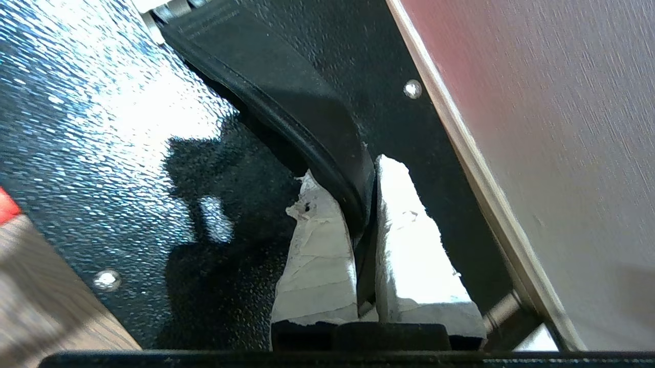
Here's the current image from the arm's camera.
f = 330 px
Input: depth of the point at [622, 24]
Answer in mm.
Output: 195
